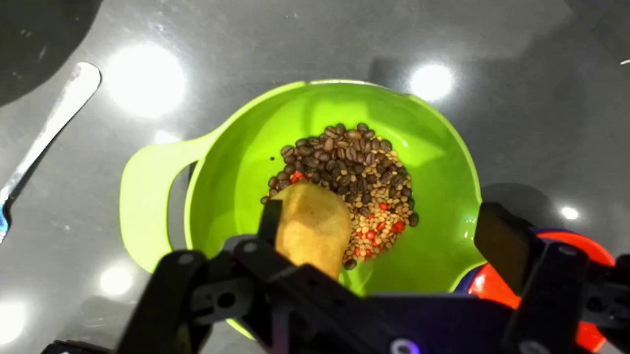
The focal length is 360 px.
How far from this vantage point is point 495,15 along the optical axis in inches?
11.68

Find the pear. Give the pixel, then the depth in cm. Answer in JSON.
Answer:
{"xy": [312, 226], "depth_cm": 23.6}

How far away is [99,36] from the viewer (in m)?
0.269

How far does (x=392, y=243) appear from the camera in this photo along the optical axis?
0.987ft

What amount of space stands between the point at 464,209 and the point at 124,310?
0.295 m

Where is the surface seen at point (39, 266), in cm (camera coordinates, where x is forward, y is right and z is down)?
(30.2, -23.1, 7.4)

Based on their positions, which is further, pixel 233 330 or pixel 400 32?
pixel 233 330

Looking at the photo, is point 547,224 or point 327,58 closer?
point 327,58

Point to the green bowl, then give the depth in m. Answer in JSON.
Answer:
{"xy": [445, 162], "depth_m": 0.248}

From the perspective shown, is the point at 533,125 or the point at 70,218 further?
the point at 533,125

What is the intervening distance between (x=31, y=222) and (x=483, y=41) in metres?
0.400

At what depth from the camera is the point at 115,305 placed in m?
0.316

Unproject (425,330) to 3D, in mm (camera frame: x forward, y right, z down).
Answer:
(84, 26, 35)

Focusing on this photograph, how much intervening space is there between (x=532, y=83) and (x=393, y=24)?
0.442 ft

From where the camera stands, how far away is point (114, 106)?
0.280 meters

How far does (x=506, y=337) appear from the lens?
0.073m

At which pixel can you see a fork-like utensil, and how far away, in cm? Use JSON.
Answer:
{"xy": [54, 121], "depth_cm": 27.7}

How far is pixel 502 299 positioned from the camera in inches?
13.24

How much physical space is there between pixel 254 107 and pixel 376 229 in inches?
6.04

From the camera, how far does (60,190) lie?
0.290 meters

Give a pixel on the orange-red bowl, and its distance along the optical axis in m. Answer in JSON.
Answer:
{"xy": [494, 285], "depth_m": 0.322}
